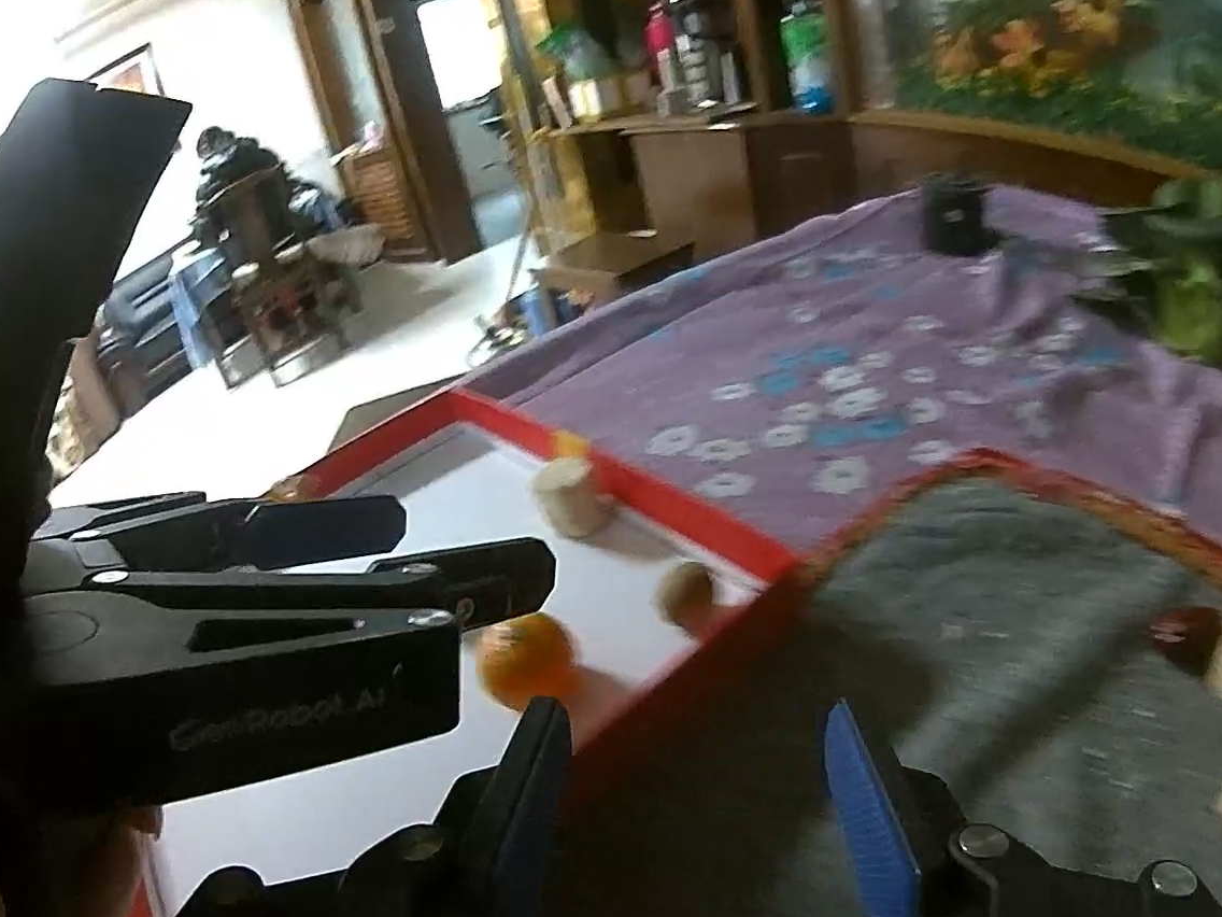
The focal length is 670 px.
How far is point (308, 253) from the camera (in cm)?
248.1
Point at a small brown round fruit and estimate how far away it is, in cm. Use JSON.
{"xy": [1187, 635], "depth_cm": 18.2}
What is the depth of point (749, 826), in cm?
18.1
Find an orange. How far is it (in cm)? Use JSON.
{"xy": [523, 654], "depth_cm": 20.8}
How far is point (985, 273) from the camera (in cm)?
44.0
